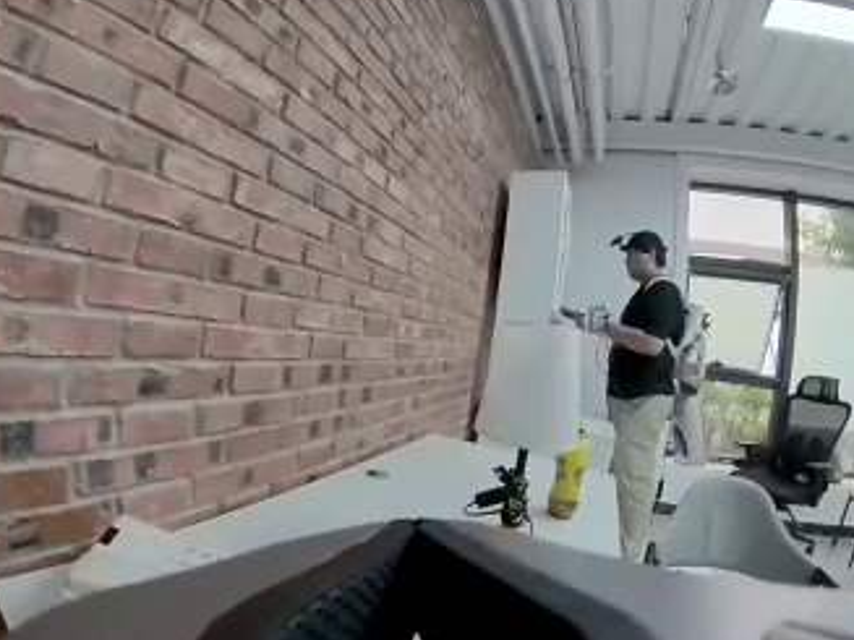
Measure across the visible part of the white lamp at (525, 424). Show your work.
True span ~ 14.9 cm
Endpoints: (476, 424), (578, 424)
Span in the image = 578 - 476 = 102 px
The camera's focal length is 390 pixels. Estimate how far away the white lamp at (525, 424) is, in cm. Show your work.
Distance = focal length * true span / span in the image = 390 * 14.9 / 102 = 57.0 cm
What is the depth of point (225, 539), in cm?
51.7
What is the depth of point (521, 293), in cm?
180.0
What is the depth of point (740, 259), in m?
2.833
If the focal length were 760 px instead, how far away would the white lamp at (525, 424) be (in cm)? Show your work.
Distance = focal length * true span / span in the image = 760 * 14.9 / 102 = 111.0 cm
